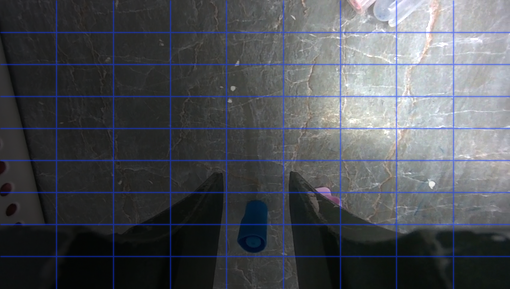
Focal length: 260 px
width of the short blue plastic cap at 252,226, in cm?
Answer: About 1.6 centimeters
